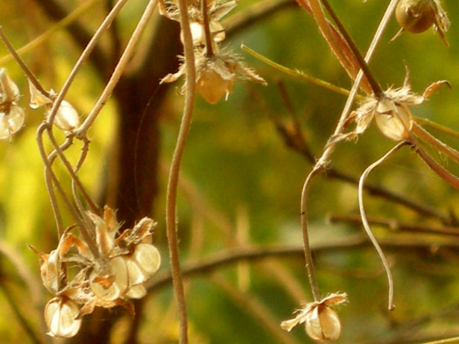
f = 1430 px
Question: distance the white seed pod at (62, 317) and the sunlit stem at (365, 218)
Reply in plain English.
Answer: I'd say 0.053 m.

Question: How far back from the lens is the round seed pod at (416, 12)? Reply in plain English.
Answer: 0.226 m or so.

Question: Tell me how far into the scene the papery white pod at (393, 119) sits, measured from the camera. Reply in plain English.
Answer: Its depth is about 0.223 m.

